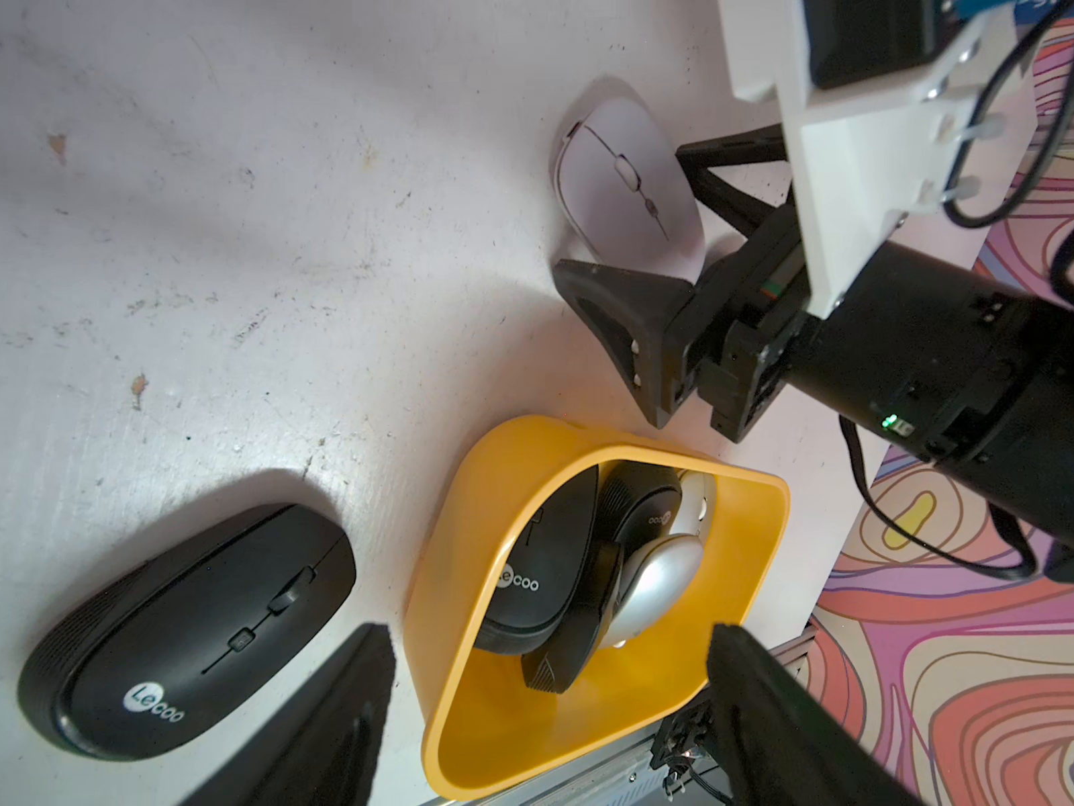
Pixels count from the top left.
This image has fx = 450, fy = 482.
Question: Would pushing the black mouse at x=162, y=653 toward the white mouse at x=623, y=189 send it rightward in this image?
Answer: yes

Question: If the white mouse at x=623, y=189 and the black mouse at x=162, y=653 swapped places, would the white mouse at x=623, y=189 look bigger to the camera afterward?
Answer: yes

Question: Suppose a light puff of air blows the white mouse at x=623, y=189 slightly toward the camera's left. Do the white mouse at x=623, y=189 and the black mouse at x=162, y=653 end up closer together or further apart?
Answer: closer together

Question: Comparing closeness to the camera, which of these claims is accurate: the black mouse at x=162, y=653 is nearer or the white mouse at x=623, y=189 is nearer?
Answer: the black mouse is nearer

